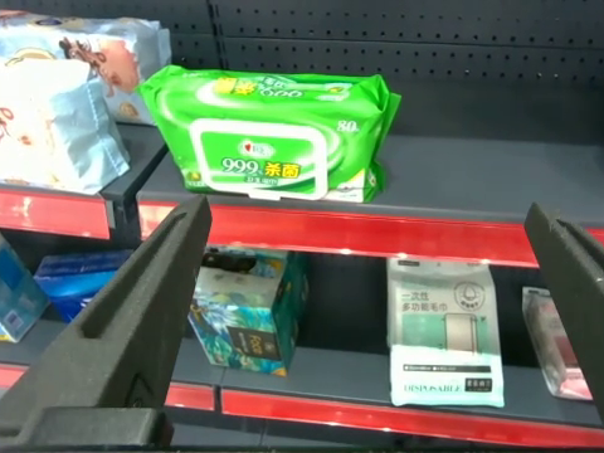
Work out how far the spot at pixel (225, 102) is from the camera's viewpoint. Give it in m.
0.336 m
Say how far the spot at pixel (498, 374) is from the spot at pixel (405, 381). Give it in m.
0.144 m
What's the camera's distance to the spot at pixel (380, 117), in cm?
31.9 cm
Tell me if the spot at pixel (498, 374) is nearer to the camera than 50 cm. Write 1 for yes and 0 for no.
0
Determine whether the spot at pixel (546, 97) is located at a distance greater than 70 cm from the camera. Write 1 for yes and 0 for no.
0
